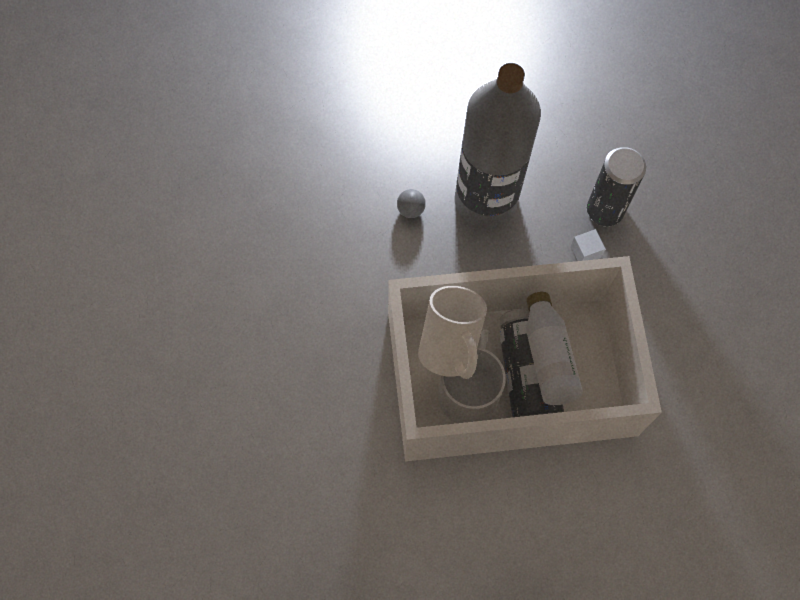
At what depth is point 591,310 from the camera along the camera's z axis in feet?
4.484

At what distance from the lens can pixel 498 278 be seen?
125.5cm

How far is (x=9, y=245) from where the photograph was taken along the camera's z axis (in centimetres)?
139.4

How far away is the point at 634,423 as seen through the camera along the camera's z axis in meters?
1.237

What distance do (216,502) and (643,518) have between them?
0.531m

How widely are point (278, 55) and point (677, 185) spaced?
607 millimetres

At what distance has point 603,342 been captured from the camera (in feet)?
4.432

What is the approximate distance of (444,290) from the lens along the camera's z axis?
1207 mm

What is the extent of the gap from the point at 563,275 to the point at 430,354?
0.203 meters

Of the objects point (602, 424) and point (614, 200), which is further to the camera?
point (614, 200)

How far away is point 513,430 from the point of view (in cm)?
119.9

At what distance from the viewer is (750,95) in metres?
1.493

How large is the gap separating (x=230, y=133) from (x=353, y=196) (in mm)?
203

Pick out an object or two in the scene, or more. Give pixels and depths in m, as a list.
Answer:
- block (588, 246): 1.369 m
- ball (411, 203): 1.381 m

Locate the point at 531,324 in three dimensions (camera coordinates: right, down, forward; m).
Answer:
(0.161, 0.030, 1.252)

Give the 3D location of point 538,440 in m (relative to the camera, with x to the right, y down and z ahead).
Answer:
(0.171, 0.174, 1.266)

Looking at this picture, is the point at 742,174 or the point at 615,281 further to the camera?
the point at 742,174

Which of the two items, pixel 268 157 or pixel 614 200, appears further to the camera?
pixel 268 157
